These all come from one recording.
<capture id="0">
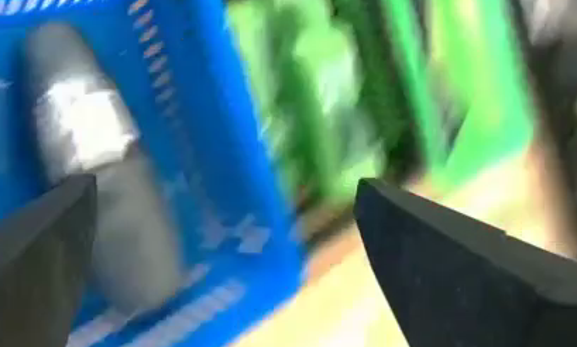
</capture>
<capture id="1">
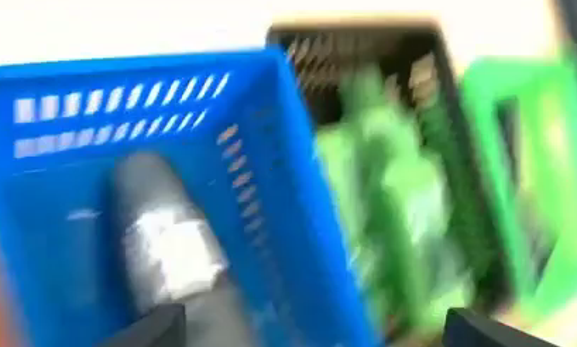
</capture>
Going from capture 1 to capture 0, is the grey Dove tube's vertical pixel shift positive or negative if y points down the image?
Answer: negative
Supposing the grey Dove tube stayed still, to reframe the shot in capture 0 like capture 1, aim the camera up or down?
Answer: up
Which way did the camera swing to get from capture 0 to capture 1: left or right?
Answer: left
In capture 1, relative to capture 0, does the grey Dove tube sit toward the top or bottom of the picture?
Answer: bottom
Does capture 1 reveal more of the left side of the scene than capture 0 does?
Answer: yes
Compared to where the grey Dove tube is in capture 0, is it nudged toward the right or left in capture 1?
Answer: right
